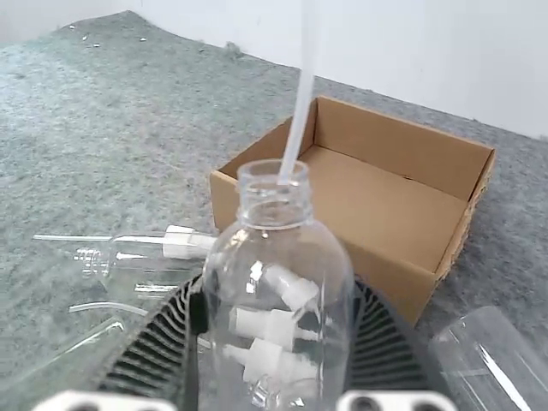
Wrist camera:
Which one is closer up, point x=76, y=74 or point x=34, y=203? Return JSON.

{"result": "point x=34, y=203"}

Is point x=22, y=102 nearer than 34 centimeters to the camera or not? Return JSON.

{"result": false}

quick check: point x=368, y=205 or point x=344, y=48 closer to cam? Return JSON.

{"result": "point x=368, y=205"}

Answer this for the image: point x=58, y=354 closer to the camera than point x=372, y=297? Return JSON.

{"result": false}

